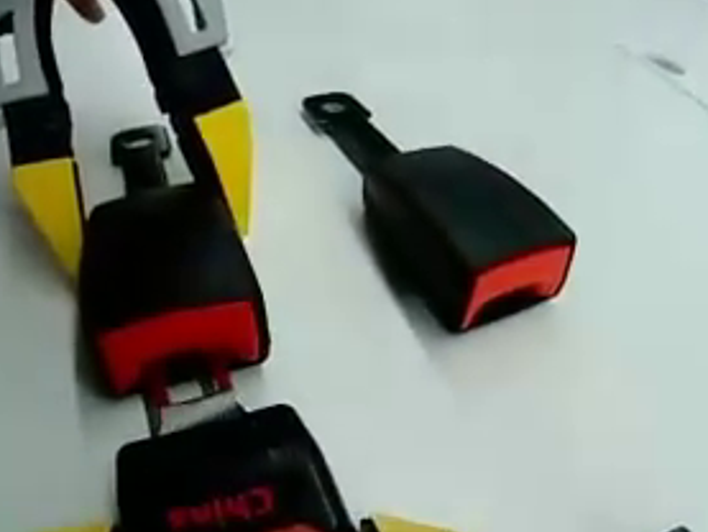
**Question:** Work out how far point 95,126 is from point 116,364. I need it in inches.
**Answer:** 6.6 inches.

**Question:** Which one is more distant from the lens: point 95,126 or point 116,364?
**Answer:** Point 95,126.

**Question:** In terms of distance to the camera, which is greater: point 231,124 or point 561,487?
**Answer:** Point 231,124.

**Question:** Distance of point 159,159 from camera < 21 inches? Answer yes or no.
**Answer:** Yes.

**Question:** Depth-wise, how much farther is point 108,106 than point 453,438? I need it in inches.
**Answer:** 4.7 inches.

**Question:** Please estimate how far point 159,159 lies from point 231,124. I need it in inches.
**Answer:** 2.1 inches.

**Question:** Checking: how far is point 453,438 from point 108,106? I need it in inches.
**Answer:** 9.6 inches.

